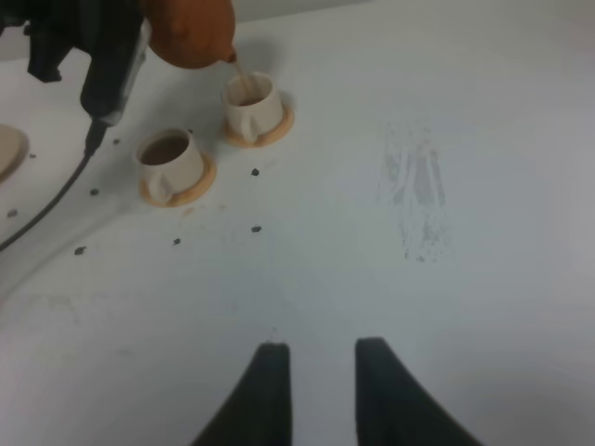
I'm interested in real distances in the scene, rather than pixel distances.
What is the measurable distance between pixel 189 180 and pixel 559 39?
1.312 ft

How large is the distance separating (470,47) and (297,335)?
0.373 meters

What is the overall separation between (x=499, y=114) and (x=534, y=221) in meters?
0.131

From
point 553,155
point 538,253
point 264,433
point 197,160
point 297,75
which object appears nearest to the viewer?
point 264,433

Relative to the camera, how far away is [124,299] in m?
0.462

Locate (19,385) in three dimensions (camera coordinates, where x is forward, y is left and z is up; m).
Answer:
(0.428, 0.209, -0.120)

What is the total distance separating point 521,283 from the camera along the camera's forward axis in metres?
0.405

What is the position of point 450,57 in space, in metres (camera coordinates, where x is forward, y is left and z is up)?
(0.591, -0.162, 0.178)

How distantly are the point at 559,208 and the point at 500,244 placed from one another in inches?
2.28

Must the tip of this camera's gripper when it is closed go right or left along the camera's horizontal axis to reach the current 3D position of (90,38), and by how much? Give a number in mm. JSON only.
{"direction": "left", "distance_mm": 135}

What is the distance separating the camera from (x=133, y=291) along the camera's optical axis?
1.530 feet

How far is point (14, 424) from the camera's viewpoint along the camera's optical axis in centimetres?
40.7

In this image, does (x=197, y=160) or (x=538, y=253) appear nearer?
(x=538, y=253)

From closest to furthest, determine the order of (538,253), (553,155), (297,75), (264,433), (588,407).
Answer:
(264,433), (588,407), (538,253), (553,155), (297,75)

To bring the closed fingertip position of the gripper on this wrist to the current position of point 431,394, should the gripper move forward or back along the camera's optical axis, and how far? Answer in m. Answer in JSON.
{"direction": "forward", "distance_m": 0.246}

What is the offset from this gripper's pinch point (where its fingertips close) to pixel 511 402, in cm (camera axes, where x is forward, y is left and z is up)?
(23.3, -13.0, -7.9)

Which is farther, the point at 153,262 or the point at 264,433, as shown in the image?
the point at 153,262

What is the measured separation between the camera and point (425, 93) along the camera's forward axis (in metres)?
0.561

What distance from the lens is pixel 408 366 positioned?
0.380 meters

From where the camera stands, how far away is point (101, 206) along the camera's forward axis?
54.0 cm

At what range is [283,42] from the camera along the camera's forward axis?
66.9 cm

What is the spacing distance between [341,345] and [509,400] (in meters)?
0.114

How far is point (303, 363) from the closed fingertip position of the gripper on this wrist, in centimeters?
28.4

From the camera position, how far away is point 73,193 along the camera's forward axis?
1.836ft

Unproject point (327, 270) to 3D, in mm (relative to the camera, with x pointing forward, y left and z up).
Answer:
(444, -25, -35)

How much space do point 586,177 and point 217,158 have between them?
1.079 feet

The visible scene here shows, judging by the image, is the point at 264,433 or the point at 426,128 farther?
the point at 426,128
